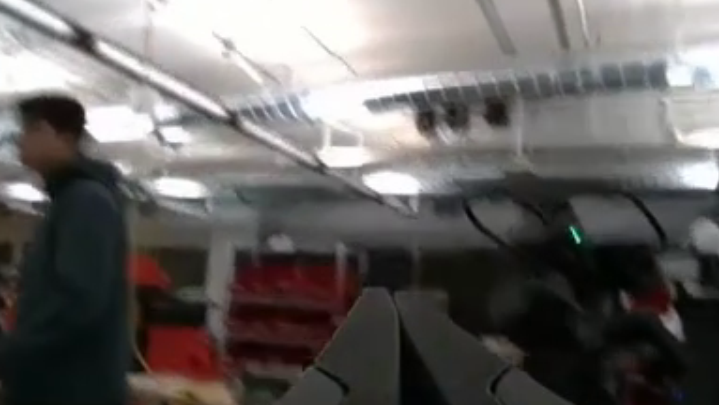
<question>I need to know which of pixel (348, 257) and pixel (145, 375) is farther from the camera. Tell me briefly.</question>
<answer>Farther: pixel (348, 257)</answer>
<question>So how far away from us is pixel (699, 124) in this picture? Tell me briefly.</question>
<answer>Maybe 4.77 meters.</answer>
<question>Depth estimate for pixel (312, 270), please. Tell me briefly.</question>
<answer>Somewhere near 5.25 meters.</answer>
